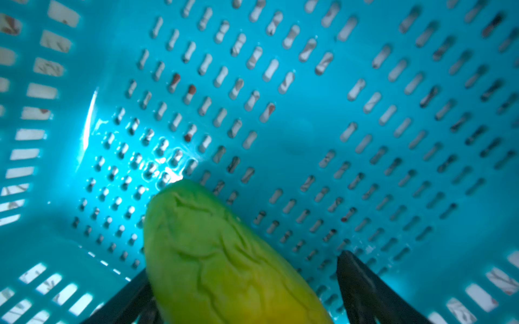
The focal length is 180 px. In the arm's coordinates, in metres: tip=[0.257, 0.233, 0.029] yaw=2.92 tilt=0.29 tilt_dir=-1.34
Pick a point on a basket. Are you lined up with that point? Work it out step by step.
Basket: pixel (338, 112)
Spot straight below the gripper: (258, 244)
Gap right in the picture ≈ 0.037 m
Gap up in the picture ≈ 0.071 m
Picture right, in the arm's axes = (cos(yaw), sin(yaw)) = (cos(2.92), sin(2.92)) = (-0.976, 0.220)
Picture up, in the arm's axes = (-sin(yaw), cos(yaw)) = (-0.220, -0.976)
Move = gap right * picture right + gap up * picture up = 0.037 * (-0.976, 0.220) + 0.071 * (-0.220, -0.976) = (-0.052, -0.061) m
Target = tip + move = (0.257, 0.233) + (-0.052, -0.061) = (0.205, 0.172) m
Length of the move = sqrt((-0.052)^2 + (-0.061)^2) = 0.080 m
Lined up (within 0.02 m)? 0.080 >= 0.02, so no
